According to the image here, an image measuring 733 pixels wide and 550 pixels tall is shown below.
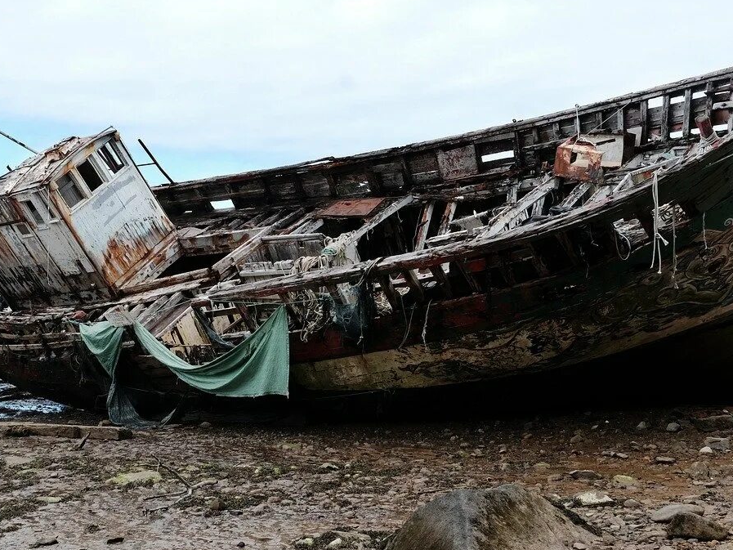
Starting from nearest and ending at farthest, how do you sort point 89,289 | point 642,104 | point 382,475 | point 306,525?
point 306,525
point 382,475
point 642,104
point 89,289

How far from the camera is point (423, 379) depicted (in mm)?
9614

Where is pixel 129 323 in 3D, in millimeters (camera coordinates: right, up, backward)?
(-3527, -717, -11424)

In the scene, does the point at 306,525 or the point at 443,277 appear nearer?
the point at 306,525

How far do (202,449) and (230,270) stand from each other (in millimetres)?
3574

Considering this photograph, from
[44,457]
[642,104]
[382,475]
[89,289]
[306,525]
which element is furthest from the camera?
[89,289]

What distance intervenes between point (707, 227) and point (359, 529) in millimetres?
4643

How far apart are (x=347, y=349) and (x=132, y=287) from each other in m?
5.73

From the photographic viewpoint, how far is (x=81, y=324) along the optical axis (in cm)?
1223

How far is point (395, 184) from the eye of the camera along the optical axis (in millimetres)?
14248

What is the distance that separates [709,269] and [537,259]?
5.70 ft

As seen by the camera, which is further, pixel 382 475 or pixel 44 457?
pixel 44 457

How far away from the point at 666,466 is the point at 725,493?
1.01m

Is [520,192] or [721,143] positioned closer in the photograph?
[721,143]

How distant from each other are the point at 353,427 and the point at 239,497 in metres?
3.25

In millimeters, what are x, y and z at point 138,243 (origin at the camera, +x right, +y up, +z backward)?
(-4376, 611, -14719)

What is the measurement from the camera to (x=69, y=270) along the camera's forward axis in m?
14.1

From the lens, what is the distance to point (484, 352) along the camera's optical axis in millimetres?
9068

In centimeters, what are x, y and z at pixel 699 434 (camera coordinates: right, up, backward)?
(343, -164, -814)

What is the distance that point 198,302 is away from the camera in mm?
10918

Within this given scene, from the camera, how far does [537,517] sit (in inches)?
209

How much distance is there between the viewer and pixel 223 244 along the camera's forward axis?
577 inches

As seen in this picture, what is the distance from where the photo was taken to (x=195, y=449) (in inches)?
392
